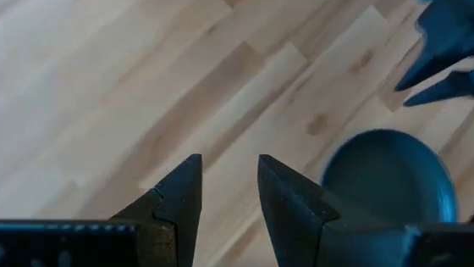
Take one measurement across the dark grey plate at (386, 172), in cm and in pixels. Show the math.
Actual size ≈ 17.4 cm
Opposite edges: (341, 147), (457, 209)
Size in pixels = √((457 - 341)² + (209 - 147)²) = 132 px
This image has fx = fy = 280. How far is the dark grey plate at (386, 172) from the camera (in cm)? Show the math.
Depth = focal length × actual size / size in pixels = 280 × 17.4 / 132 = 36.9 cm
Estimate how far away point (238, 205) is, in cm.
34.4
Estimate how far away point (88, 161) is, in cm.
32.4
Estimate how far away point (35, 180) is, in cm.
31.2
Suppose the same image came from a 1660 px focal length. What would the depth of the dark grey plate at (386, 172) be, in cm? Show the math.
Depth = focal length × actual size / size in pixels = 1660 × 17.4 / 132 = 218.8 cm
